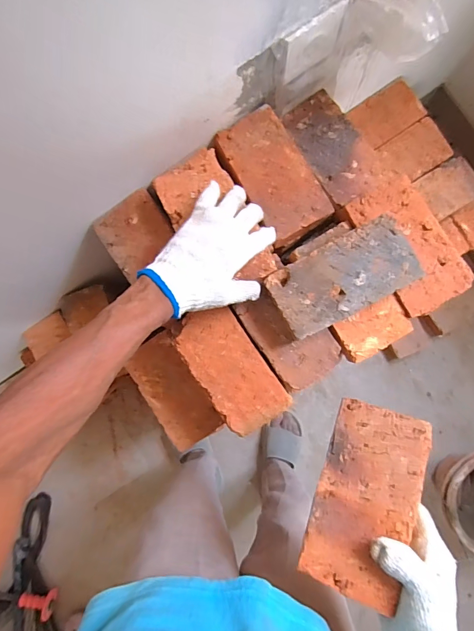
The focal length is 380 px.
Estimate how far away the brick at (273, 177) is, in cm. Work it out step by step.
Edges: (237, 120), (308, 232)
True size ~ 20.0 cm
Size in pixels = sqrt((308 - 237)**2 + (232 - 120)**2) = 133 px
Distance from the camera = focal length * true size / size in pixels = 380 * 20.0 / 133 = 57.1 cm
